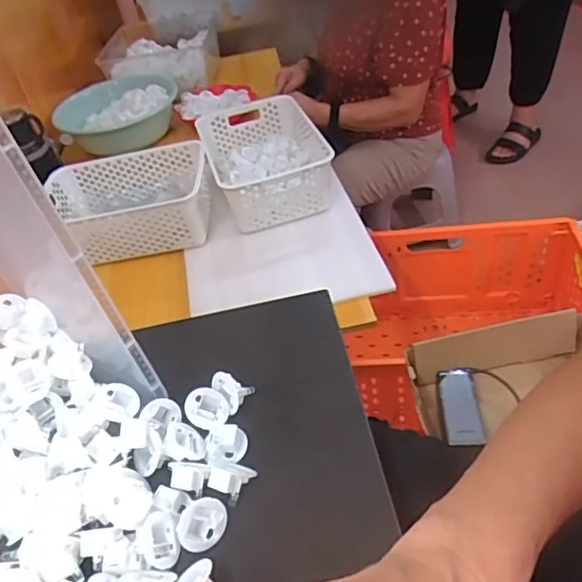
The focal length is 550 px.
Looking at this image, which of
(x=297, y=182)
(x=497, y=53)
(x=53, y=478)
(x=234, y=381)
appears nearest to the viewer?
(x=53, y=478)

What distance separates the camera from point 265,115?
119.4cm

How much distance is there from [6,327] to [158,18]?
1.809 metres

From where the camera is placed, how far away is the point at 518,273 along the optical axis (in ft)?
4.553

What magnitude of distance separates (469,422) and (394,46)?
851mm

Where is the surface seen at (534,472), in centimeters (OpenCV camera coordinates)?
(12.4, 9.2, 28.5)

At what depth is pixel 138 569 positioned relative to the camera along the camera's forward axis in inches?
13.55

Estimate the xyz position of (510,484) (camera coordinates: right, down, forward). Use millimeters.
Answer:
(110, 97, 280)

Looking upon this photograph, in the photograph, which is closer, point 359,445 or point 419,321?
point 359,445

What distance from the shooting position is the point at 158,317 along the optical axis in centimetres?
90.2

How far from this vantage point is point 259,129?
1.203m

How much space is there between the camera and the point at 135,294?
927mm

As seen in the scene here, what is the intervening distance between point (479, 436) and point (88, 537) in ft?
1.888

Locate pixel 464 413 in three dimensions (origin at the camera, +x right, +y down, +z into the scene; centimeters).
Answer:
(24.9, 17.5, 80.1)

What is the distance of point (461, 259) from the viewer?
54.79 inches

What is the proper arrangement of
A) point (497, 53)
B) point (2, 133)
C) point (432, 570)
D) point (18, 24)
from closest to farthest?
point (432, 570), point (2, 133), point (18, 24), point (497, 53)

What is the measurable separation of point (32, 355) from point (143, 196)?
2.346ft

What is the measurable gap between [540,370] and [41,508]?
2.561 feet

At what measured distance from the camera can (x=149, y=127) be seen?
131.4cm

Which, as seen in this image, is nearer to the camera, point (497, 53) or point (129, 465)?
point (129, 465)

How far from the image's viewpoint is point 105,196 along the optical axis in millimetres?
1102

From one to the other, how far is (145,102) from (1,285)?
96.2 cm

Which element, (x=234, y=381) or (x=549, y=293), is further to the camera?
(x=549, y=293)
